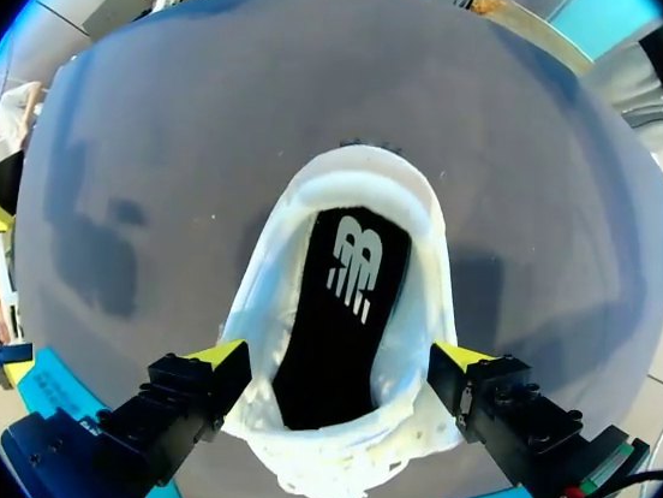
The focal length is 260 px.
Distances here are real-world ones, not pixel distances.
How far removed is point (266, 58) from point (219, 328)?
0.254 m

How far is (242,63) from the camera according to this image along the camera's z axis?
0.621ft

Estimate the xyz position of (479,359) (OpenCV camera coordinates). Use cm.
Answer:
(5.3, 4.0, 7.4)

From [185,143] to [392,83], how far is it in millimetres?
195

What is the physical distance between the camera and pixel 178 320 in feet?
0.666

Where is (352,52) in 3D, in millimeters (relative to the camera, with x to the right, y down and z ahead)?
(18, -181, 182)

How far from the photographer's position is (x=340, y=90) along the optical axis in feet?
0.607

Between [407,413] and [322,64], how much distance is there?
0.260 m

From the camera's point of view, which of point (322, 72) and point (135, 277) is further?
point (135, 277)

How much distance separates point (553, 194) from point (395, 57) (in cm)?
20.1

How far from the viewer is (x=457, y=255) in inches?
7.26

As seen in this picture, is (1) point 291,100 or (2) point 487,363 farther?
(1) point 291,100

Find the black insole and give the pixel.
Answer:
[345, 302]

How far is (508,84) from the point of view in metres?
0.172

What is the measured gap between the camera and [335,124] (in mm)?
187

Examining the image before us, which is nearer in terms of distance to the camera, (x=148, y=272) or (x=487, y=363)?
(x=487, y=363)

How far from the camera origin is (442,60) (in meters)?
0.177

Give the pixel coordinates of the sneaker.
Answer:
(420,237)

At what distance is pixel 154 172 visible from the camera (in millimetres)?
199
